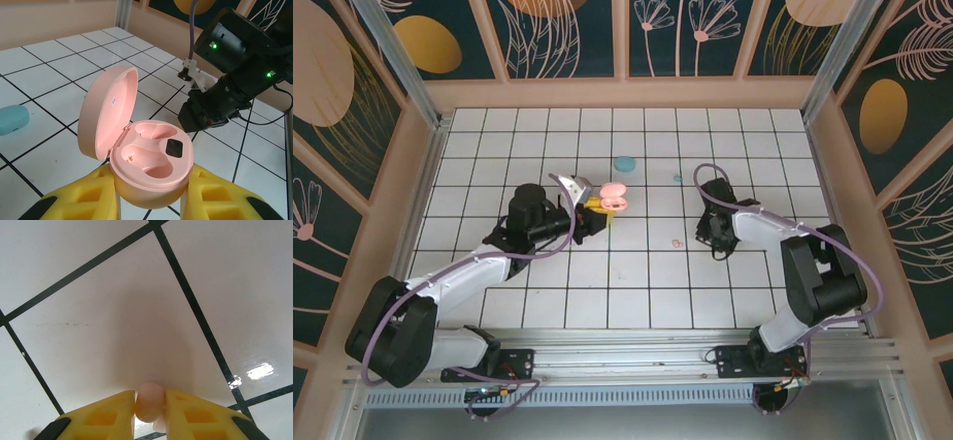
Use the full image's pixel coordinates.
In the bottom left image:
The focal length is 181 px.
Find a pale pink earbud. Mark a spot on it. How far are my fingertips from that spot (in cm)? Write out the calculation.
Where the fingertips would meet: at (150, 398), depth ≈ 9.3 cm
Pale pink earbud: at (149, 401), depth ≈ 8.6 cm
Forward = object depth - fingertip depth = 8.6 - 9.3 = -0.7 cm
Right of the fingertips ≈ 0.0 cm
Down from the fingertips ≈ -0.1 cm
Distance = √(forward² + right² + down²) = √((-0.7)² + 0.0² + (-0.1)²) = 0.7 cm
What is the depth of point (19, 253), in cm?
9.5
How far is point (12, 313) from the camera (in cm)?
10.3
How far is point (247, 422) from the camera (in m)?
0.059
